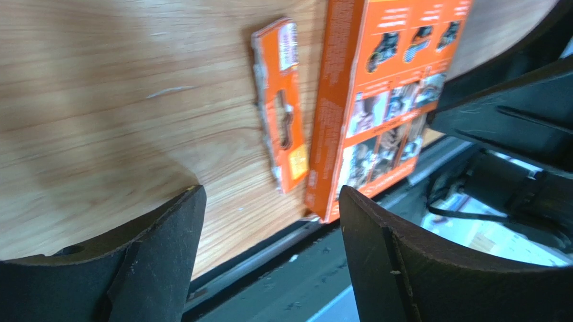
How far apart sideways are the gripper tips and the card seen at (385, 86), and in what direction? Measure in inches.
2.4 inches to the right
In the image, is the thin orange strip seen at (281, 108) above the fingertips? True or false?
true
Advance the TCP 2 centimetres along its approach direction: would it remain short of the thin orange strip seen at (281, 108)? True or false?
true
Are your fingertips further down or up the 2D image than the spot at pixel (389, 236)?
up
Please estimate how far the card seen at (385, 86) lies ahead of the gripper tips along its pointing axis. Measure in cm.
5.4 centimetres
